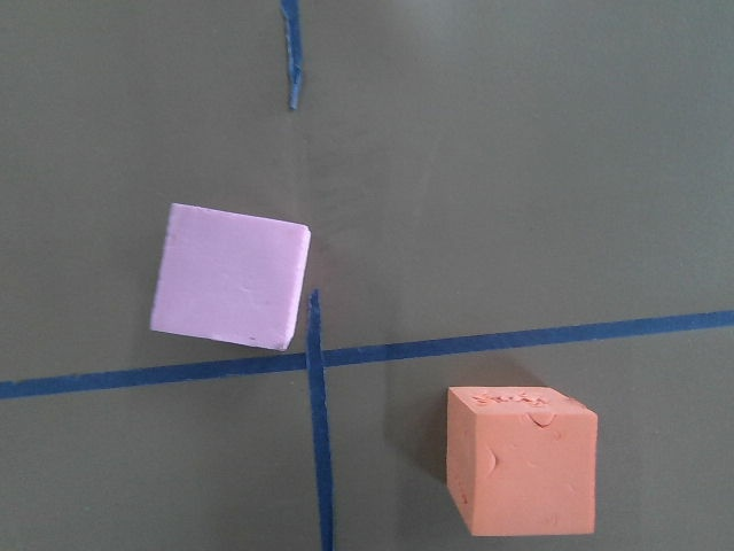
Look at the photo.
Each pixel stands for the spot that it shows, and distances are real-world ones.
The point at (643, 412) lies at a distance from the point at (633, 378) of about 2.2cm.
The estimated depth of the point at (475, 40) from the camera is 30.9cm.
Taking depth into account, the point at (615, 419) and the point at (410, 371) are 12.8cm apart.
